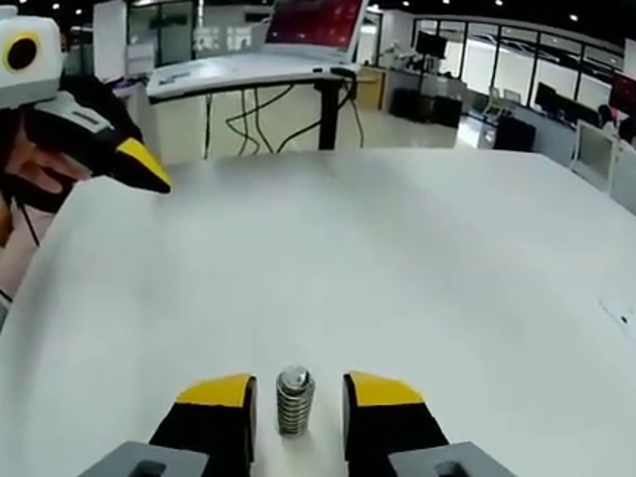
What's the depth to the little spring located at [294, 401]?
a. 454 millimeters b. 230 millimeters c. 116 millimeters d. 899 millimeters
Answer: c
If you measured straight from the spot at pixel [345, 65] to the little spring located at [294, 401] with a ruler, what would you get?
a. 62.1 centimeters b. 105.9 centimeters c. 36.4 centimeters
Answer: c
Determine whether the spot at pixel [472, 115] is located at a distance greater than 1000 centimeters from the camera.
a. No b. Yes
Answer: a
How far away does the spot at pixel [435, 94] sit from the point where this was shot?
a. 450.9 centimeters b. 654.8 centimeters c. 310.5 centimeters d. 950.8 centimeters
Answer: a
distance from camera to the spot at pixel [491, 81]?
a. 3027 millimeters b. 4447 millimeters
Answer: b
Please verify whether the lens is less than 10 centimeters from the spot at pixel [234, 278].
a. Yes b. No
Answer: b
